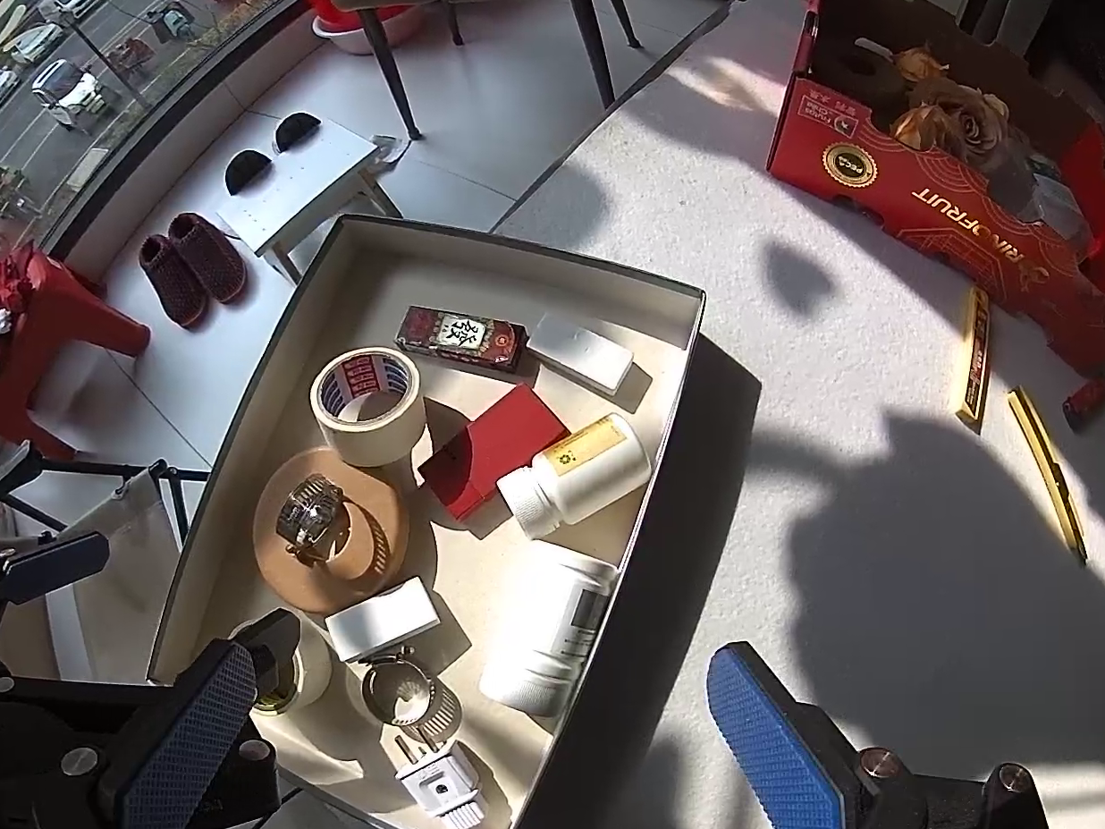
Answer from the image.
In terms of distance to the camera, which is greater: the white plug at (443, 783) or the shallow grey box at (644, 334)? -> Of the two, the white plug at (443, 783) and the shallow grey box at (644, 334), the farther is the shallow grey box.
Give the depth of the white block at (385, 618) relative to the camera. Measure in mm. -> The white block at (385, 618) has a depth from the camera of 241 mm.
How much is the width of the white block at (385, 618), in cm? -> The real-world width of the white block at (385, 618) is close to 2.6 cm.
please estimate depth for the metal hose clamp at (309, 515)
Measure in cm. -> The estimated depth of the metal hose clamp at (309, 515) from the camera is 25.6 cm.
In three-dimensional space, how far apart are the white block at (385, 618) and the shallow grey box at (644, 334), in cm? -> The 3D distance between the white block at (385, 618) and the shallow grey box at (644, 334) comes to 18.6 cm.
